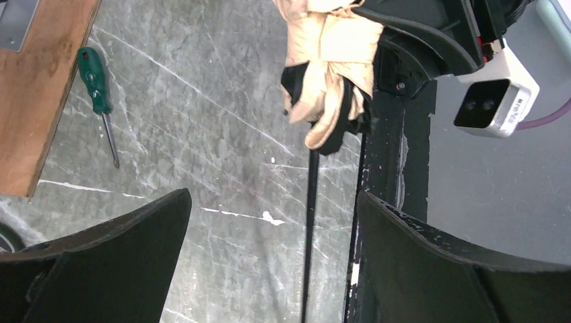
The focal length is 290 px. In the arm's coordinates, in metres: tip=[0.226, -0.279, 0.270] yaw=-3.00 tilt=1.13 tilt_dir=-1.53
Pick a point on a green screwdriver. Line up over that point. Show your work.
Green screwdriver: pixel (91, 72)
Where the gripper would land: (240, 219)
Offset right in the picture ≈ -0.198 m
Offset up in the picture ≈ 0.177 m
Picture right, in the arm's axes = (cos(yaw), sin(yaw)) = (cos(-3.00), sin(-3.00)) = (-0.990, -0.141)
Picture up, in the arm's axes = (-sin(yaw), cos(yaw)) = (0.141, -0.990)
Move = offset right × picture right + offset up × picture up = -0.198 × (-0.990, -0.141) + 0.177 × (0.141, -0.990) = (0.221, -0.147) m
New position = tip + move = (0.226, -0.279) + (0.221, -0.147) = (0.447, -0.426) m
Length of the move = √(0.221² + (-0.147)²) = 0.265 m
Lined up already (within 0.02 m)? 0.265 ≥ 0.02, so no
